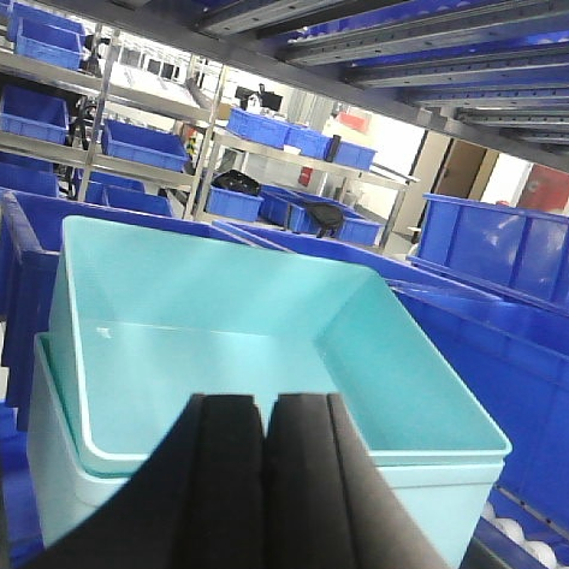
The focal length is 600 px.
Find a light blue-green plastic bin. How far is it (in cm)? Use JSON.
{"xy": [181, 315], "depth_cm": 57.9}
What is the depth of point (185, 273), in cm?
55.9
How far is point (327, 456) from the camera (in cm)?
9.7
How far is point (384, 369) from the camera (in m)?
0.568
